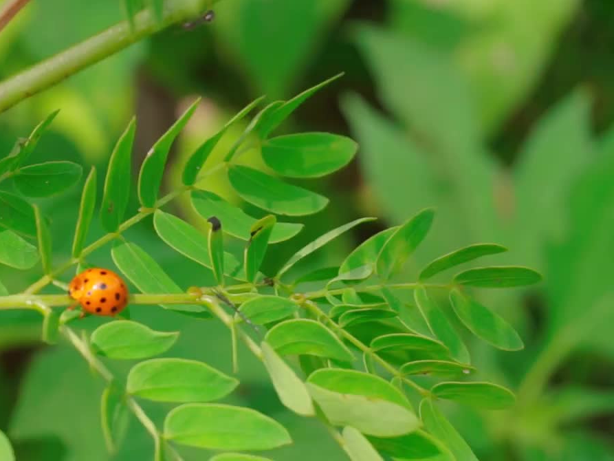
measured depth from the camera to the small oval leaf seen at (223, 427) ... 5.7 inches
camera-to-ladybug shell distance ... 6.0 inches
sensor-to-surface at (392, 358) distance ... 6.1 inches
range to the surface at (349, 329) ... 6.0 inches
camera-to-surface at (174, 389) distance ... 5.9 inches
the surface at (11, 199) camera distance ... 6.2 inches
